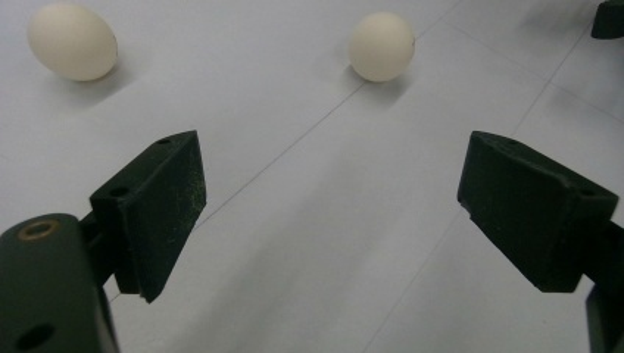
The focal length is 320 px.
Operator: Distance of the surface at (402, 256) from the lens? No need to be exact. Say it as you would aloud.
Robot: Fifteen centimetres
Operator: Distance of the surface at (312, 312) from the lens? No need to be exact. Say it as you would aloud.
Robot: Fourteen centimetres
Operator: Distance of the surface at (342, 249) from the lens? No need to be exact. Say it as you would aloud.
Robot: Fifteen centimetres
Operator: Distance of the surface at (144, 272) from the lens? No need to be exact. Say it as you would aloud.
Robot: Seven centimetres
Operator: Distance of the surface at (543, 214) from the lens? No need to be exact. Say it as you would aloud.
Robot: Seven centimetres
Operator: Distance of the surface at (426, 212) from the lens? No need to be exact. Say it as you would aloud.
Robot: Seventeen centimetres
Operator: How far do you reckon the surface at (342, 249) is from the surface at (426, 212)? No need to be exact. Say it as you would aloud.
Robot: Five centimetres
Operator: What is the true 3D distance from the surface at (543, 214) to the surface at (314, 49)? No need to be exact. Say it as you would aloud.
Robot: Nineteen centimetres
